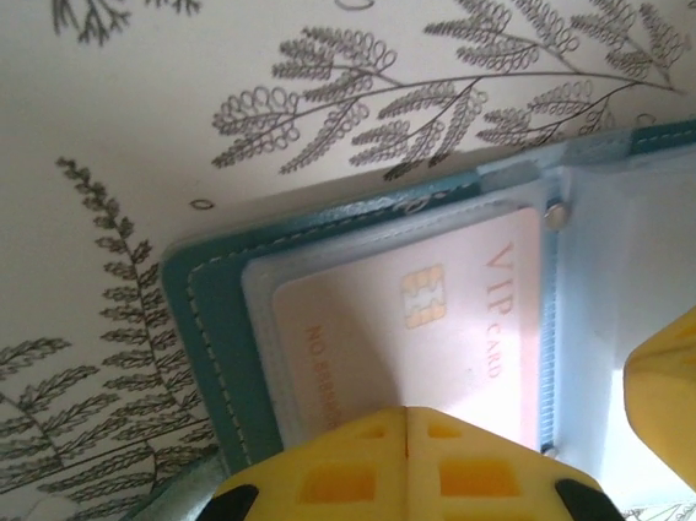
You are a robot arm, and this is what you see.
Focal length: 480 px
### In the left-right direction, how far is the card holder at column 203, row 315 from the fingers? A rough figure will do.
3 centimeters left.

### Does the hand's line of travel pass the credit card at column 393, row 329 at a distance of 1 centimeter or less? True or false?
False.

